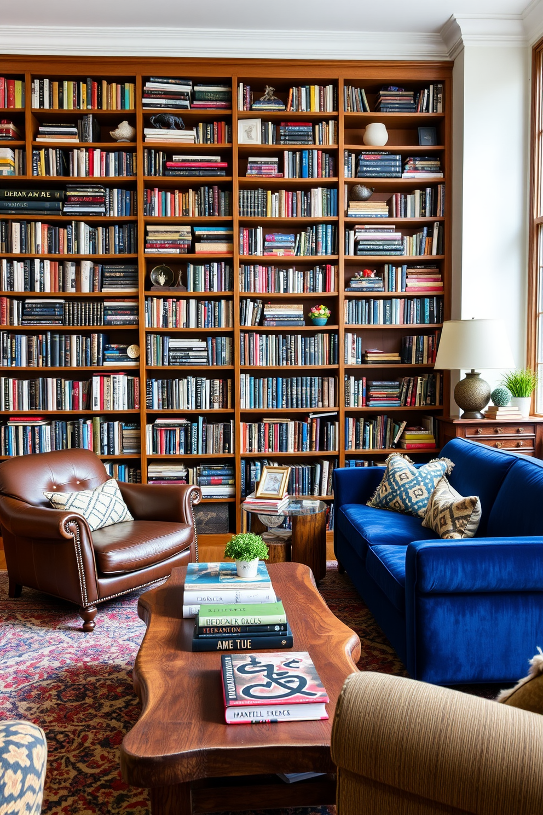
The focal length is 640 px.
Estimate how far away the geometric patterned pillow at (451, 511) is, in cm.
270.7
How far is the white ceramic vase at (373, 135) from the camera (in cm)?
449.2
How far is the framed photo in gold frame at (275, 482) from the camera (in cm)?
369.3
